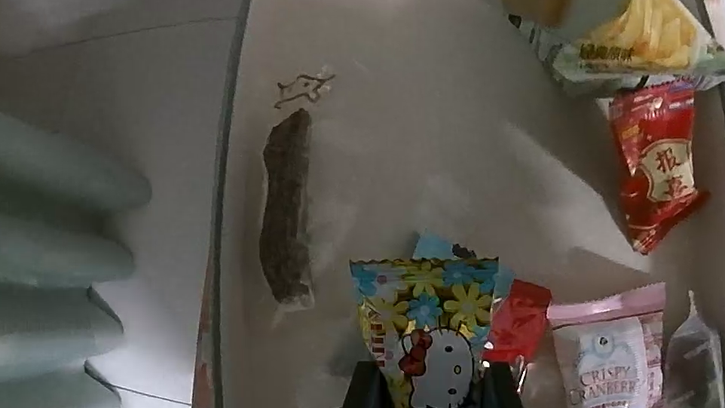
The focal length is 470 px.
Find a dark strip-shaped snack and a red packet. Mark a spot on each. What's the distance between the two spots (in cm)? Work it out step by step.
Dark strip-shaped snack: pixel (288, 206), depth ~ 15.9 cm
Red packet: pixel (656, 165), depth ~ 15.6 cm
Offset across the image ~ 13.5 cm
Depth offset = 15.9 - 15.6 = 0.3 cm
Straight-line distance = sqrt(offset across the image**2 + depth offset**2) = sqrt(13.5**2 + 0.3**2) = 13.5 cm
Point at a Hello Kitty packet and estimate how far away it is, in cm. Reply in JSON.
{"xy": [427, 341], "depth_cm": 11.0}
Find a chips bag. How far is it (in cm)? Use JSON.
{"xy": [607, 24], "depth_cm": 13.0}
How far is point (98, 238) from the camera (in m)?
0.64
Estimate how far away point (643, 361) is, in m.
0.16
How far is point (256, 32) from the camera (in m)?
0.16
